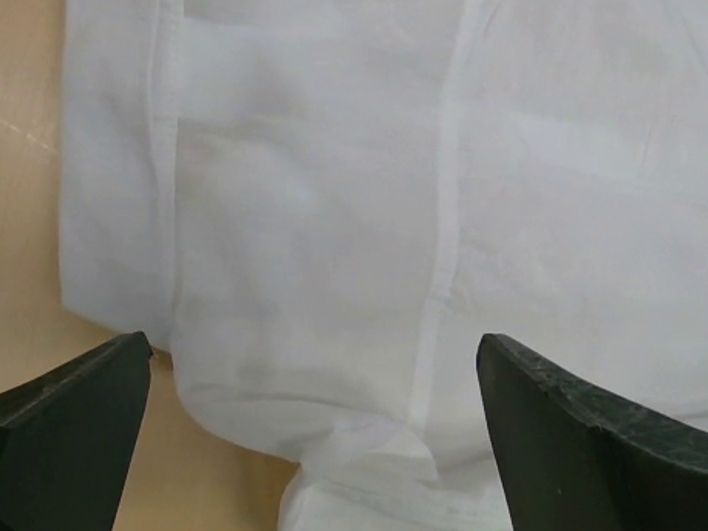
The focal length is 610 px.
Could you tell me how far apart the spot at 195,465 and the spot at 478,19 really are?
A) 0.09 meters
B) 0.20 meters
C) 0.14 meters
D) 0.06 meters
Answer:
B) 0.20 meters
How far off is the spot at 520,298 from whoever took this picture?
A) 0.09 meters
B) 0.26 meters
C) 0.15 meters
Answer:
B) 0.26 meters
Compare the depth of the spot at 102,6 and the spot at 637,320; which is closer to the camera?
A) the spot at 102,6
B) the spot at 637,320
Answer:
A) the spot at 102,6
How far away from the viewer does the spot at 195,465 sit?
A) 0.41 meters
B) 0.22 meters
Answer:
B) 0.22 meters
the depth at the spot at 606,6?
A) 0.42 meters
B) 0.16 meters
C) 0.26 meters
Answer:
C) 0.26 meters
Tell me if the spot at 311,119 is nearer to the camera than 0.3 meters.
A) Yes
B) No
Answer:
A) Yes
